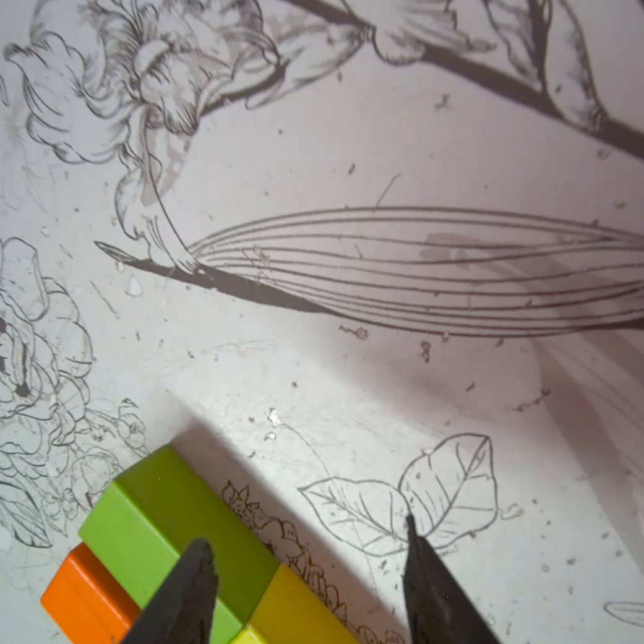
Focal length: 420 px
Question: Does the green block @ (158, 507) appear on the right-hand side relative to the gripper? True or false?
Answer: False

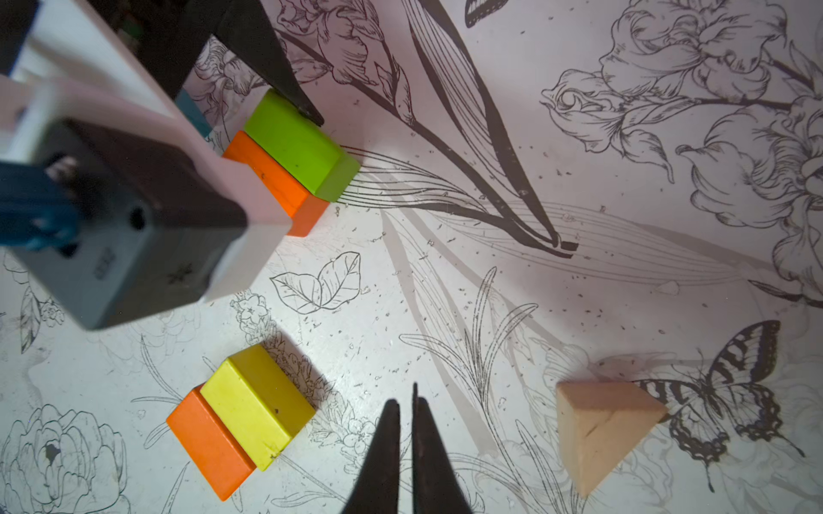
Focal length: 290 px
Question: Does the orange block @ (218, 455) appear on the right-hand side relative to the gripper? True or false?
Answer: False

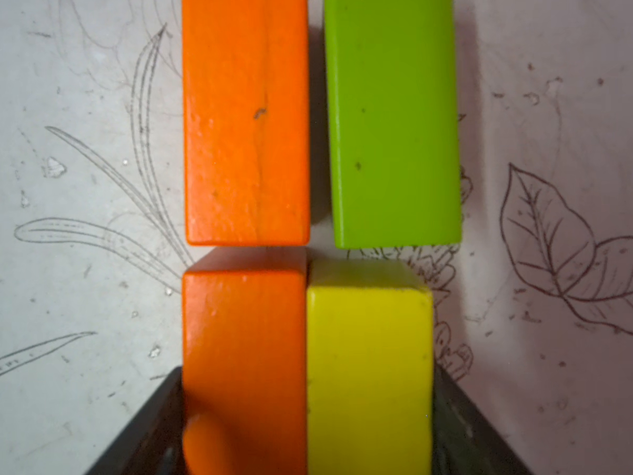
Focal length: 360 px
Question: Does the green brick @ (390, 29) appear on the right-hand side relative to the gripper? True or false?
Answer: True

